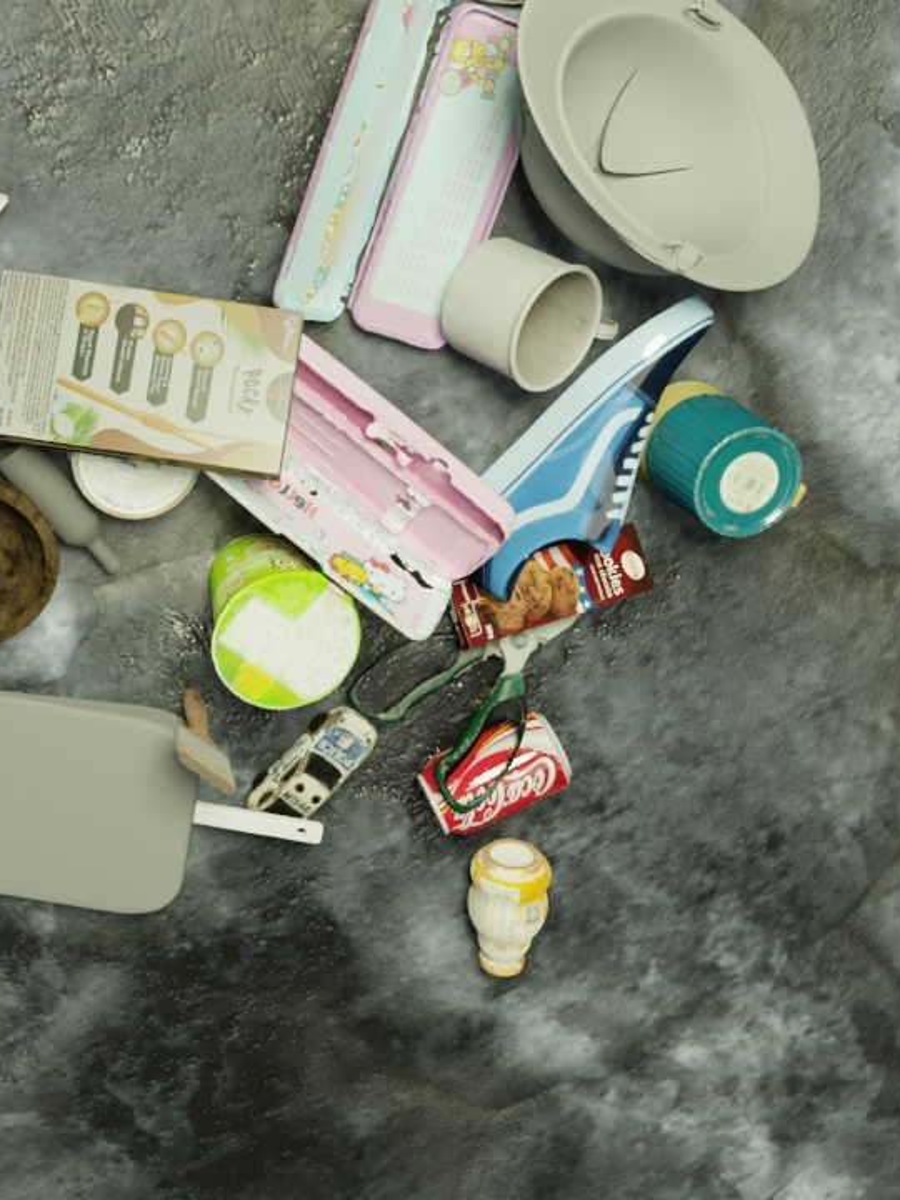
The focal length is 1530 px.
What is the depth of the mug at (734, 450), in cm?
106.2
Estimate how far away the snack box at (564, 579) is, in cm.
110.3
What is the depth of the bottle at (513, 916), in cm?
121.4
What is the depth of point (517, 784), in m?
1.123
